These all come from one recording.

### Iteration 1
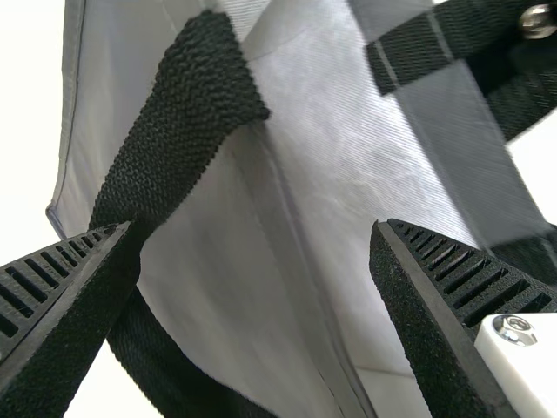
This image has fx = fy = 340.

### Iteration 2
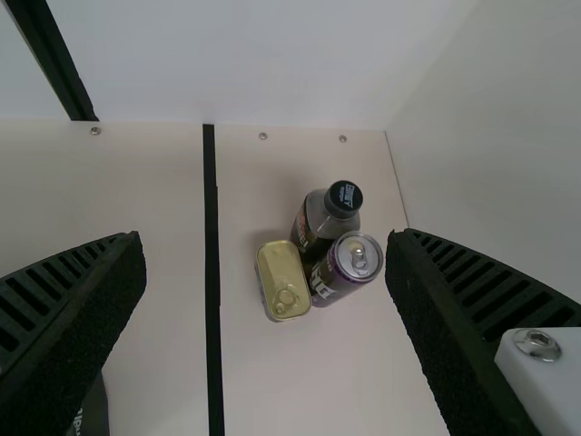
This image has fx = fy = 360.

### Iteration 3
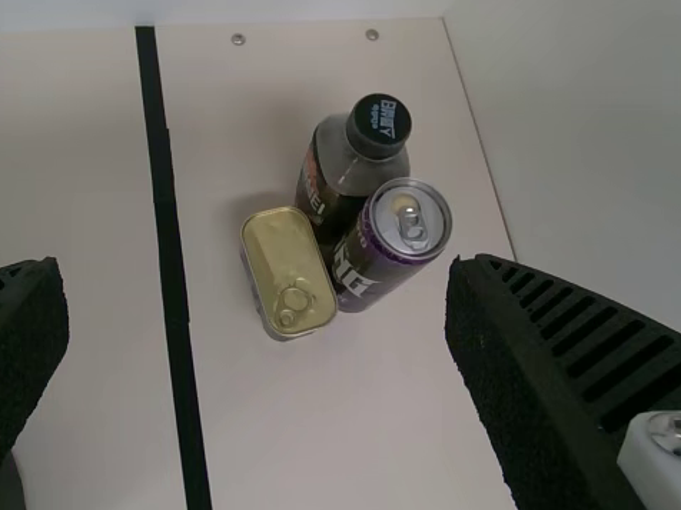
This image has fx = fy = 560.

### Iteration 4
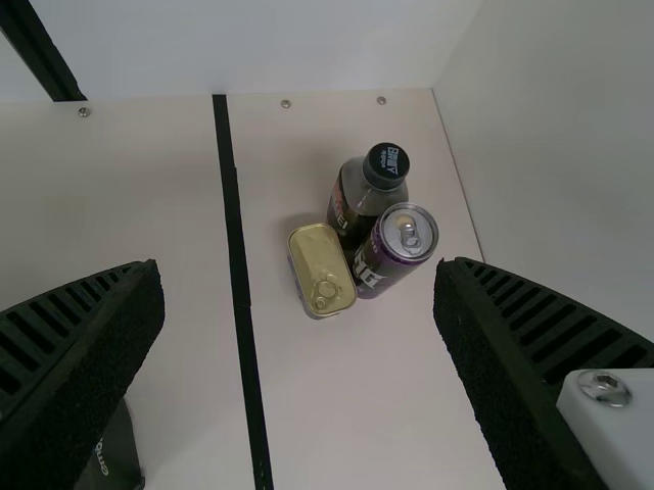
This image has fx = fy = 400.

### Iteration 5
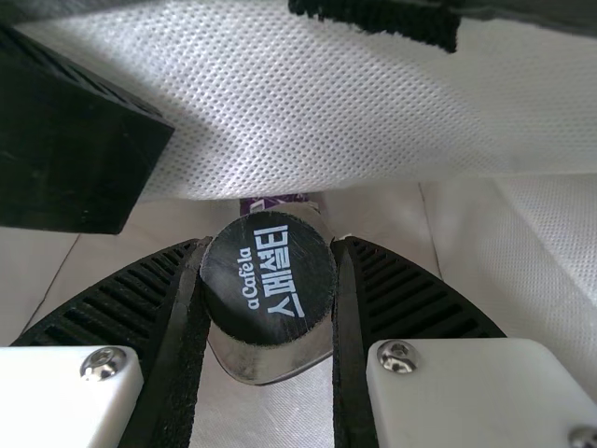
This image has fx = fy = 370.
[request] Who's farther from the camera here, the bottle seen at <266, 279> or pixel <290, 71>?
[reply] The bottle seen at <266, 279>
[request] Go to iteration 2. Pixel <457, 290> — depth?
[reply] 8.5 centimetres
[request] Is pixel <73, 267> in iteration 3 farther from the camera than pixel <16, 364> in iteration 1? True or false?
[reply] True
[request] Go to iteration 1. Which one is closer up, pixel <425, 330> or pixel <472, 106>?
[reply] Pixel <425, 330>
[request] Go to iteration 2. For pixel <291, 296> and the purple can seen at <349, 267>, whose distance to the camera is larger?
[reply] Pixel <291, 296>
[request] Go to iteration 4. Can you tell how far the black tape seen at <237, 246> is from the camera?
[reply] 47.7 centimetres
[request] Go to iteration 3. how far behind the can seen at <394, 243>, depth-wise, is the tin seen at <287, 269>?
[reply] 8.5 centimetres
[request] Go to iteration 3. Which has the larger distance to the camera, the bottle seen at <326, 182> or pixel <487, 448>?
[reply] Pixel <487, 448>
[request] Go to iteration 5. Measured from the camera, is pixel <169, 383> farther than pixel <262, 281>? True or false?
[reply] False
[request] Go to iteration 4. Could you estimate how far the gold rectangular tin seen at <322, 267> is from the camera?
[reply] 43.5 centimetres
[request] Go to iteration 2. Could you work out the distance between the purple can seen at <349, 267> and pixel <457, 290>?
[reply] 28.8 centimetres
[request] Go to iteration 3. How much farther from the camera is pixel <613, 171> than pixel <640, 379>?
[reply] 34.4 centimetres
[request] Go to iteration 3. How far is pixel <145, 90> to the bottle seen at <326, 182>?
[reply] 22.9 centimetres
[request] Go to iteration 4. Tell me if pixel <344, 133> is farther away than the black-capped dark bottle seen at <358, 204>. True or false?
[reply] True
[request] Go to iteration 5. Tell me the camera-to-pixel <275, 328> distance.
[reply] 9.5 centimetres
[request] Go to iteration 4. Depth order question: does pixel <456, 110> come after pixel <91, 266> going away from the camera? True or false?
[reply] True
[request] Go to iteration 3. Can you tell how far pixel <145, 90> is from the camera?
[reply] 50.3 centimetres
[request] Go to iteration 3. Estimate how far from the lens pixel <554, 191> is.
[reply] 48.5 centimetres
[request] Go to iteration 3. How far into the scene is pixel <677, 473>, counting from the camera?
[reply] 6.0 centimetres
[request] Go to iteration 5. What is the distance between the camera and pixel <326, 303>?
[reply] 9.6 centimetres
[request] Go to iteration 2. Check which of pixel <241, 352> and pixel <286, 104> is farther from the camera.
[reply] Pixel <286, 104>
